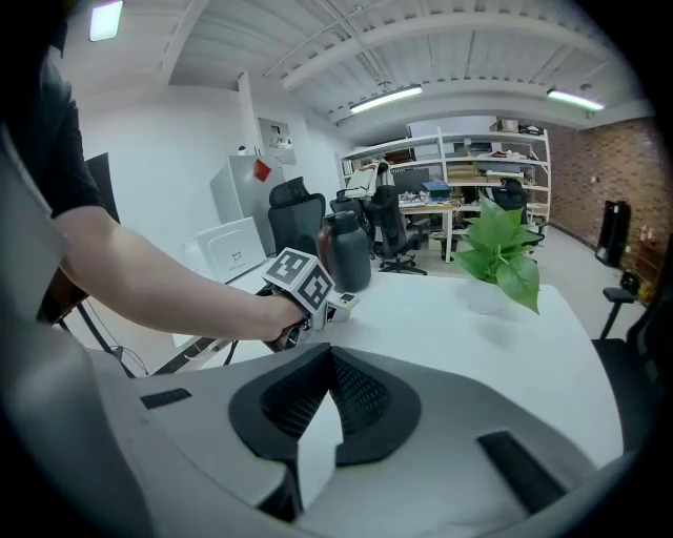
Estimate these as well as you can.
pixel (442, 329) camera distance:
26.5 cm
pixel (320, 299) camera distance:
23.6 cm
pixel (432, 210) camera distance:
170.8 cm
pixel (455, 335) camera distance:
24.1 cm
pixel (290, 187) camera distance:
106.6 cm
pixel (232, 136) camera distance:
129.1 cm
